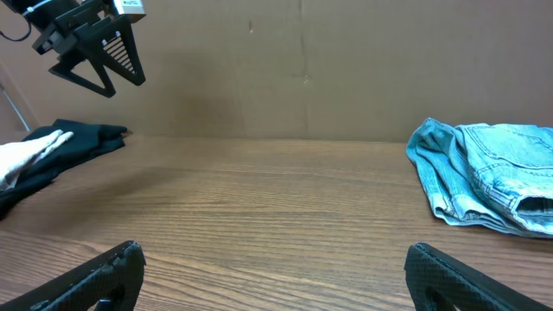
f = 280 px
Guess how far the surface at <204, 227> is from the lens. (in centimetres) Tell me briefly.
About 39.3cm from the camera.
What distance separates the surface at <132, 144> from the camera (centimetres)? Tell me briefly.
69.8cm, roughly.
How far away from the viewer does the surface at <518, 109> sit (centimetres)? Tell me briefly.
The camera is 52.0cm from the surface at <518, 109>.
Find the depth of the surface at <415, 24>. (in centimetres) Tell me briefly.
Around 49.0cm.
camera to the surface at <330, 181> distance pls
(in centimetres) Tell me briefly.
About 47.4cm from the camera.
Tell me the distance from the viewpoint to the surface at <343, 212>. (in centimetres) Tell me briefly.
It's roughly 39.8cm from the lens.
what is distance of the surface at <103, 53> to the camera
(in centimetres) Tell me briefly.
31.5cm, roughly.
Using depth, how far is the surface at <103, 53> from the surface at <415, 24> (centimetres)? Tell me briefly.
Best guess: 49.0cm.
